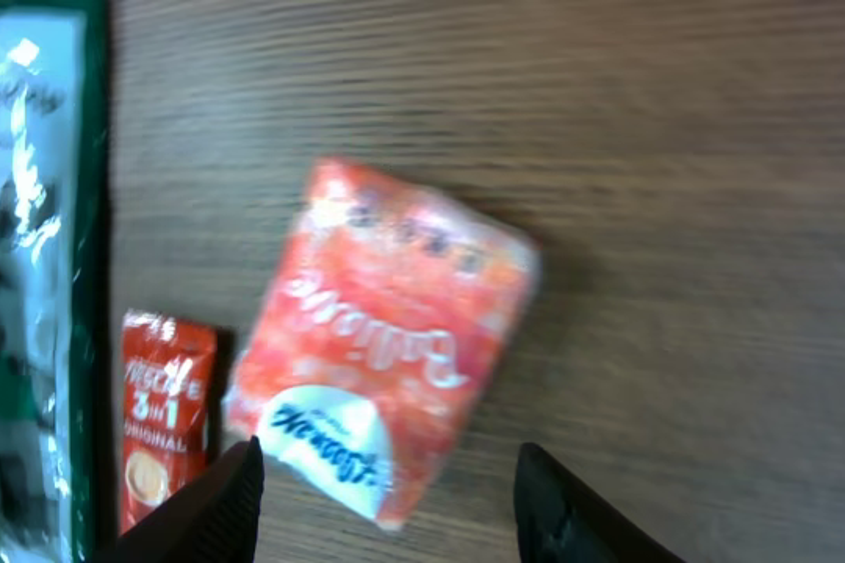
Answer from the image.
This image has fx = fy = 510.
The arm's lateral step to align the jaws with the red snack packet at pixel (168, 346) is 0.068 m to the left.
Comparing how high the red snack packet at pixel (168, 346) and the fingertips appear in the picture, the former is higher.
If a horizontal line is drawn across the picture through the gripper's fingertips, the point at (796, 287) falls above it.
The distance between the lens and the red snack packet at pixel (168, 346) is 0.155 m.
